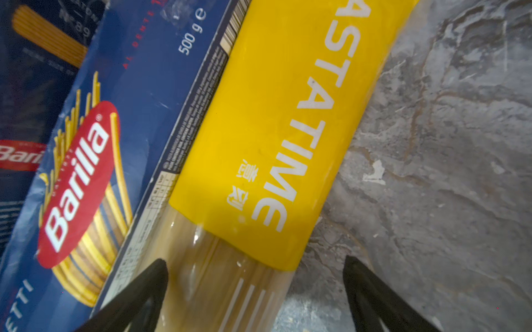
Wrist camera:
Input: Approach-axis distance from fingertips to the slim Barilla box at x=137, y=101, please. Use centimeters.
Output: About 3.2 centimeters.
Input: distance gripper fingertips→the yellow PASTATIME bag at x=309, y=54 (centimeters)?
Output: About 10.3 centimeters.
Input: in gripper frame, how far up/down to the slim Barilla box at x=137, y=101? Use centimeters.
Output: Up 7.2 centimeters.
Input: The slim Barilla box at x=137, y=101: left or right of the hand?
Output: Left.
